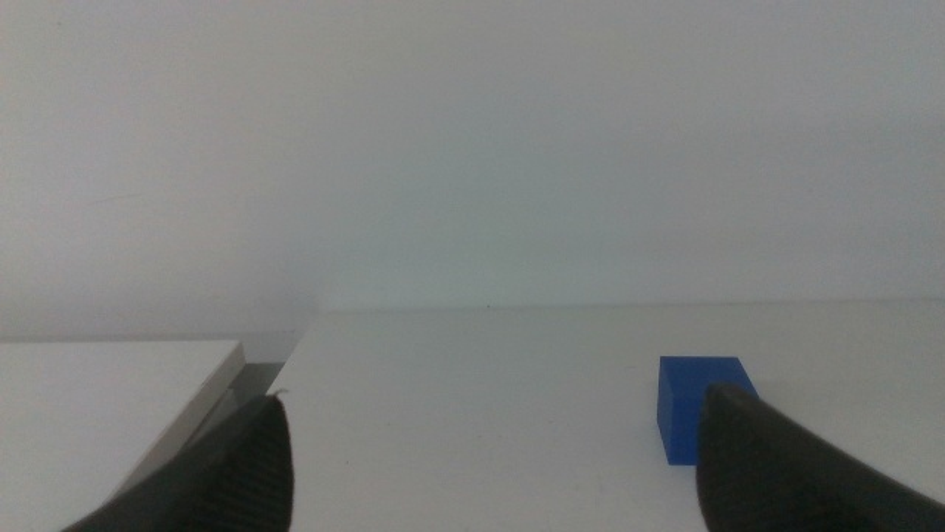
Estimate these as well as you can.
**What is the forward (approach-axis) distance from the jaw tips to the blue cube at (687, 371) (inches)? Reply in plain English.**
In the pointing direction, the distance still to close between the jaws and the blue cube at (687, 371) is 11.0 inches.

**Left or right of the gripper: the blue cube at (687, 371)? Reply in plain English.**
To reach the blue cube at (687, 371), the hand has to go right.

